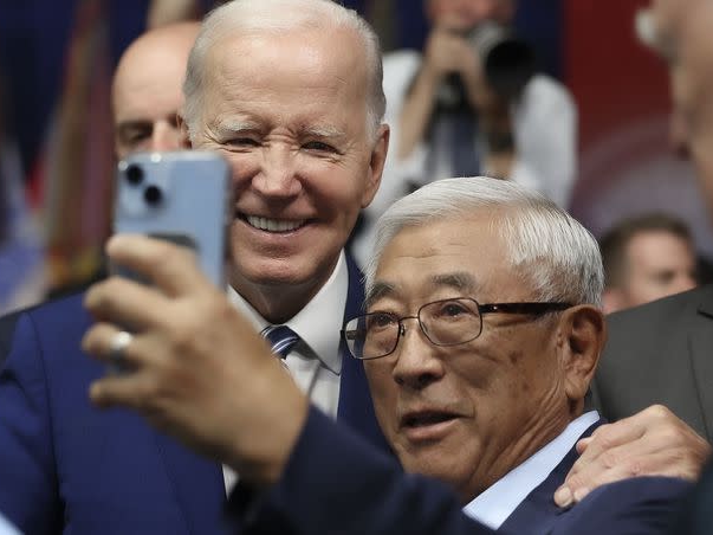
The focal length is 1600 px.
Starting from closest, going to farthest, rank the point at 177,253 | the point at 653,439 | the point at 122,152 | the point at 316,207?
the point at 177,253, the point at 653,439, the point at 316,207, the point at 122,152

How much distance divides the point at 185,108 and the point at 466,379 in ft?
2.62

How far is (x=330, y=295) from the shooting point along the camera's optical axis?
3046 millimetres

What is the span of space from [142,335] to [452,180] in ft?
5.70

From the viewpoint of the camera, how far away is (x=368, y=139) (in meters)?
3.05

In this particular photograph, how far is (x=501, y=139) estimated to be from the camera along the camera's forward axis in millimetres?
4849

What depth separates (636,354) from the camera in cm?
332

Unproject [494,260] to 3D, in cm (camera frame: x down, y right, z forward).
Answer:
(-1, 24, 282)

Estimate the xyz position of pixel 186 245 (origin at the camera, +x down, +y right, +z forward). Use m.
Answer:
(-0.02, -0.15, 1.38)

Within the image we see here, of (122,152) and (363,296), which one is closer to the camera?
(363,296)

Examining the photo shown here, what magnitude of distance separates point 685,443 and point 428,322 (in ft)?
1.72

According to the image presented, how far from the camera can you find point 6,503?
2775mm

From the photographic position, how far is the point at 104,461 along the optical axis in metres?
2.81

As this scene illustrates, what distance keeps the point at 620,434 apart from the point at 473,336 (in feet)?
1.22

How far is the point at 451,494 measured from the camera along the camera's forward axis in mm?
1473

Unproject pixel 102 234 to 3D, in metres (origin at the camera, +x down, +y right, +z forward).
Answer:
(-0.11, -0.86, 5.40)

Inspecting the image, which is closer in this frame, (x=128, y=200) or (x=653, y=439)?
(x=128, y=200)

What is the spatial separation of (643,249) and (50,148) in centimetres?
208

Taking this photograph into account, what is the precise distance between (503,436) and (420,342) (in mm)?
220

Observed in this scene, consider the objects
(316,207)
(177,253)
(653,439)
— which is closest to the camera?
(177,253)

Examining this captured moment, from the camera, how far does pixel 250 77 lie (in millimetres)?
2943

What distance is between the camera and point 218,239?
4.53 feet

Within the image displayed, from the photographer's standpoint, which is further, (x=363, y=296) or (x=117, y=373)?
(x=363, y=296)
